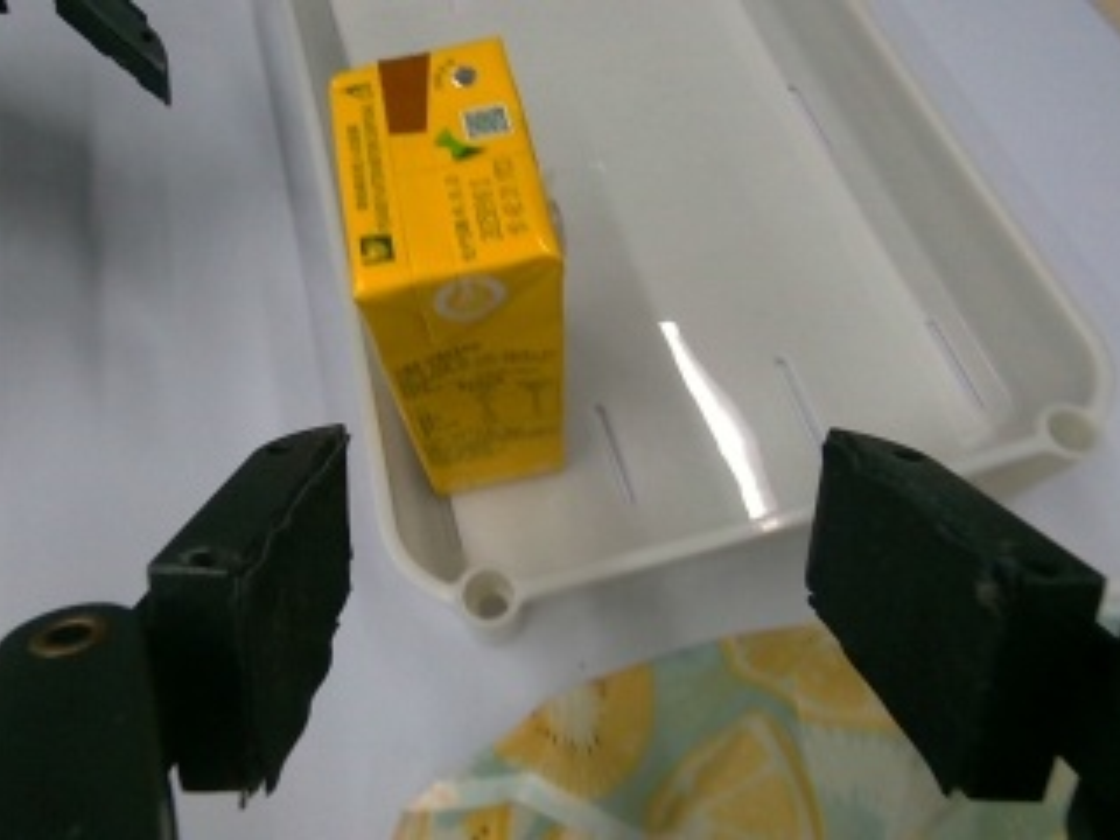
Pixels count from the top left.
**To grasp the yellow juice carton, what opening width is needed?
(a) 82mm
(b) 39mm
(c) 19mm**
(b)

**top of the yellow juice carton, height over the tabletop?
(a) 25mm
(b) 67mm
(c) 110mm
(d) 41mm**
(c)

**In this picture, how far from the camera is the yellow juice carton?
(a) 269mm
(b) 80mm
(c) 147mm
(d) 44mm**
(c)

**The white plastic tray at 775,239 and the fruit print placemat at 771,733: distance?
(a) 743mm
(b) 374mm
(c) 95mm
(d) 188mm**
(d)

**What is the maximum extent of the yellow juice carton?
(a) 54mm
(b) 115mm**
(b)

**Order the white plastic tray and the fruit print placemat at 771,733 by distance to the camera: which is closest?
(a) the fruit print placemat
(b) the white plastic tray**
(a)

